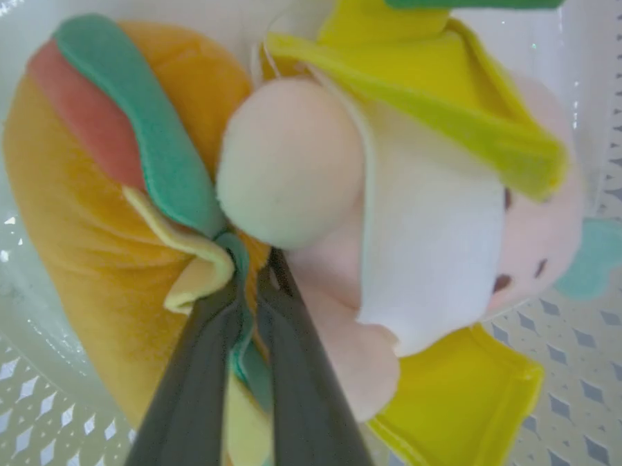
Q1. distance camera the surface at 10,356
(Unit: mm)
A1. 129 millimetres

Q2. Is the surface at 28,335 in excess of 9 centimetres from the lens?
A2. Yes

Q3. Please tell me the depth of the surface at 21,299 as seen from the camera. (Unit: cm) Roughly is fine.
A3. 14 centimetres

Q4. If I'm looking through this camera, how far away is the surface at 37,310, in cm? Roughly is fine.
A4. 14 centimetres

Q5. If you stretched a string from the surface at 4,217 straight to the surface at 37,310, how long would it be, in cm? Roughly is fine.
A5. 5 centimetres

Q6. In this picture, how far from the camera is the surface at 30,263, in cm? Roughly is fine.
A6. 13 centimetres

